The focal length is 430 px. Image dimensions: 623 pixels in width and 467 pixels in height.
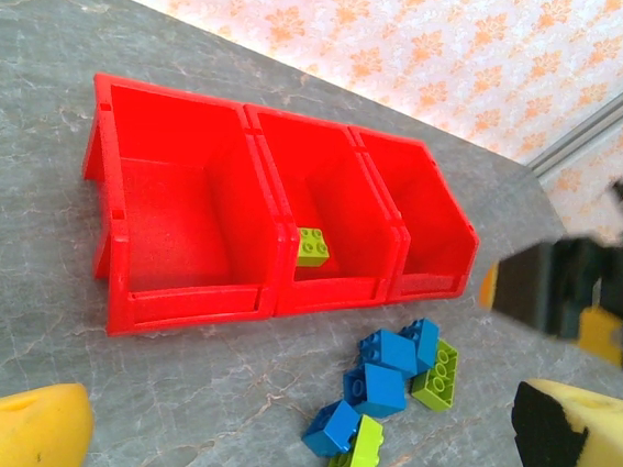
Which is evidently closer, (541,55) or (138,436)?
(138,436)

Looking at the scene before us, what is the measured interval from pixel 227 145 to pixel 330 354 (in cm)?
20.2

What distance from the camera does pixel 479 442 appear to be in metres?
0.413

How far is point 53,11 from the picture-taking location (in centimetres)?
42.8

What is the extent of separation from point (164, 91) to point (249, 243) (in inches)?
5.30

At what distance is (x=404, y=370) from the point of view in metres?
0.369

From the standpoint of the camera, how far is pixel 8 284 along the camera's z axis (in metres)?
0.270

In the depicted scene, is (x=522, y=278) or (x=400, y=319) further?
(x=400, y=319)

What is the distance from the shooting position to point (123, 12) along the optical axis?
485 millimetres

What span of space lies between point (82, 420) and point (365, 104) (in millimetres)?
643

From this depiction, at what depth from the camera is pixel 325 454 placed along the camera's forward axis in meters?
0.313

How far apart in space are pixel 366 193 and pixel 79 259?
0.250 metres

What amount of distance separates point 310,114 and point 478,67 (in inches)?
12.86

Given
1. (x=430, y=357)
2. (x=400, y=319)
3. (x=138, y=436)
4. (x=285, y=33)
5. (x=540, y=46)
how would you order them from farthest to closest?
1. (x=540, y=46)
2. (x=285, y=33)
3. (x=400, y=319)
4. (x=430, y=357)
5. (x=138, y=436)

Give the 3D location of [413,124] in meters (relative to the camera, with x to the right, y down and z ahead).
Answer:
(0.168, -0.179, 0.724)

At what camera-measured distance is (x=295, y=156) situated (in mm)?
447

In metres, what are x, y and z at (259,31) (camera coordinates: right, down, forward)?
(-0.071, -0.277, 0.595)

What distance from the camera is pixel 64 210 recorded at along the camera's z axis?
0.318m

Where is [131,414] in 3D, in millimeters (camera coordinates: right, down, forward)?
(-115, 116, 267)

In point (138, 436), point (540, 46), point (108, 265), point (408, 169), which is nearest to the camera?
point (138, 436)

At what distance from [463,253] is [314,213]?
0.537 feet

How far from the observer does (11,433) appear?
0.230 ft
